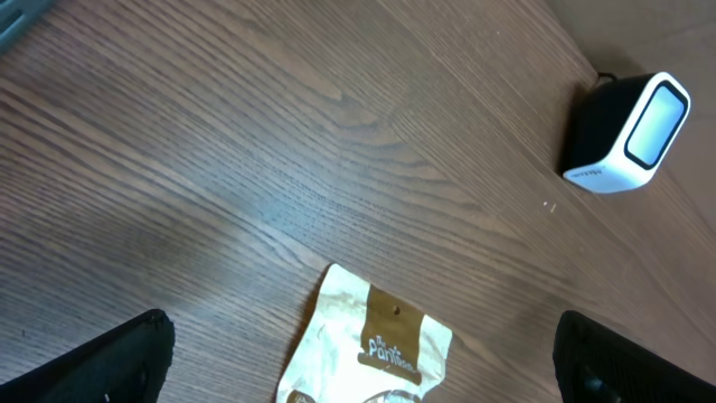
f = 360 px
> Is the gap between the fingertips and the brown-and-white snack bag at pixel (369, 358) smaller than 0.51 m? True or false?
true
